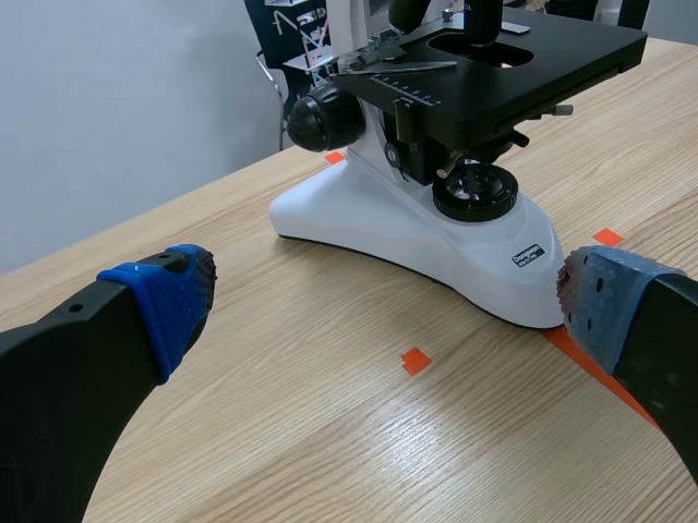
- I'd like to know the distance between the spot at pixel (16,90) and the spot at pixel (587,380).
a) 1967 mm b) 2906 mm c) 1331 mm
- c
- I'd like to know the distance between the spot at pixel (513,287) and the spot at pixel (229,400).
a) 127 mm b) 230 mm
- b
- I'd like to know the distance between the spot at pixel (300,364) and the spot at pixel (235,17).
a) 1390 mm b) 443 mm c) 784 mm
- a
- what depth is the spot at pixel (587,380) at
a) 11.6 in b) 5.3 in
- a
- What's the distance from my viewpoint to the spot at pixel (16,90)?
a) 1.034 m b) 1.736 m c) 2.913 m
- a
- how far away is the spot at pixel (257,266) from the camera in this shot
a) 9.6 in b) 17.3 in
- b
